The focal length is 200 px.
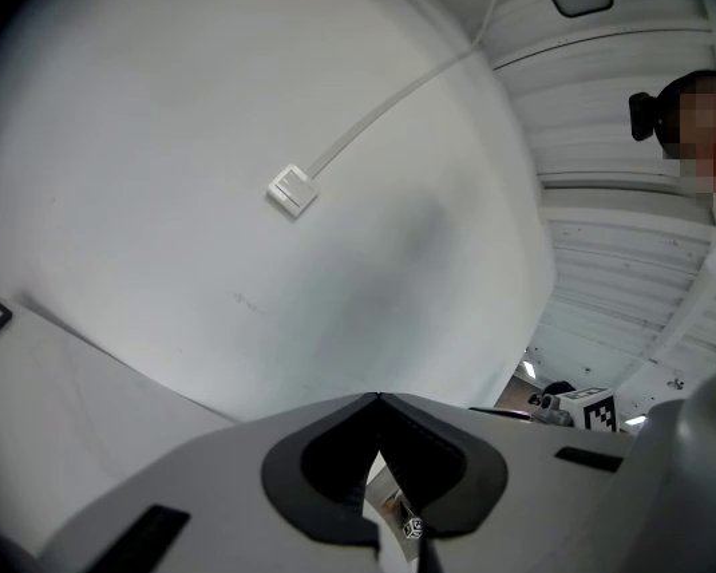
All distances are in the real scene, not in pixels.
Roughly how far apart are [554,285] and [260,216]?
8.074 ft

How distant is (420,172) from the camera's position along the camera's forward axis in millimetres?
570

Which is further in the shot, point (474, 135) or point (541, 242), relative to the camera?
point (541, 242)

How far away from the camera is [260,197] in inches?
16.29

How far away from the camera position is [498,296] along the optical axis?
3.052ft

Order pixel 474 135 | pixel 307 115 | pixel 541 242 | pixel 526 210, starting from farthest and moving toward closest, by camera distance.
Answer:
pixel 541 242
pixel 526 210
pixel 474 135
pixel 307 115

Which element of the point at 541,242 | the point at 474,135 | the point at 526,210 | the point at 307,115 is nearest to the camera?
the point at 307,115

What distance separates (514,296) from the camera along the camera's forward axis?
40.67 inches

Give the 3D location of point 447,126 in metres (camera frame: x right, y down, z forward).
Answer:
(0.303, -0.583, 0.574)

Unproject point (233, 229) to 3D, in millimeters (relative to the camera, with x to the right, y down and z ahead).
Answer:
(-271, -123, 405)

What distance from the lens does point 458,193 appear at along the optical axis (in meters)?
0.656

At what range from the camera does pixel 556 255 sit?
129.2 cm

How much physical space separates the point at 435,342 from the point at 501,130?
3.563 ft

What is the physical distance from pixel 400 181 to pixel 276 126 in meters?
0.358

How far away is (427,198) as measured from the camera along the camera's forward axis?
601 millimetres

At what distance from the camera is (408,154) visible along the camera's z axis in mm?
538

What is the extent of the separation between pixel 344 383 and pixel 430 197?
66.4cm

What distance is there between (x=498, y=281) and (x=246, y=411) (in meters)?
1.187

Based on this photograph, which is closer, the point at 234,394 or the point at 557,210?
the point at 234,394

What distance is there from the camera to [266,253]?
44.6cm

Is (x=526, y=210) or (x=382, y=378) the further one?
(x=526, y=210)

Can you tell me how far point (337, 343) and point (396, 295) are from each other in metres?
0.233

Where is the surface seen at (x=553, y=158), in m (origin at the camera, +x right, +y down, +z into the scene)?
(1.219, -0.854, 0.819)
